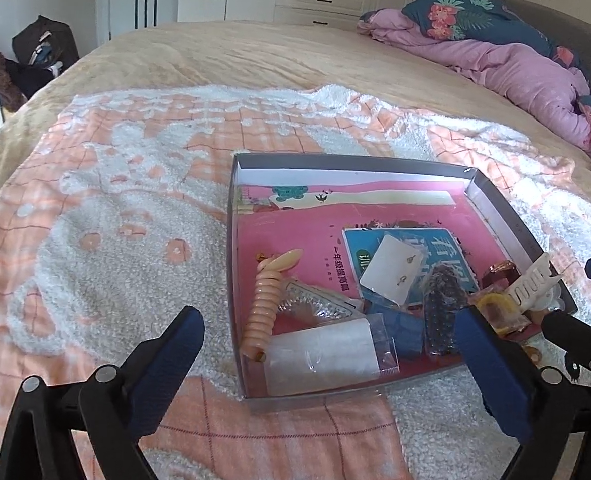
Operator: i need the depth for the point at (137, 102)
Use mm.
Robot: 452mm
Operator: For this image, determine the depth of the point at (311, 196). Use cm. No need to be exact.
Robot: 32cm
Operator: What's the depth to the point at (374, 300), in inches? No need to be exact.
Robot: 9in
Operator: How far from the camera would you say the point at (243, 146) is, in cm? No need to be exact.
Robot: 38cm
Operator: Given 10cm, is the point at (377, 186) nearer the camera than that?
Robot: nope
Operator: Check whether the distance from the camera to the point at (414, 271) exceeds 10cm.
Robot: yep
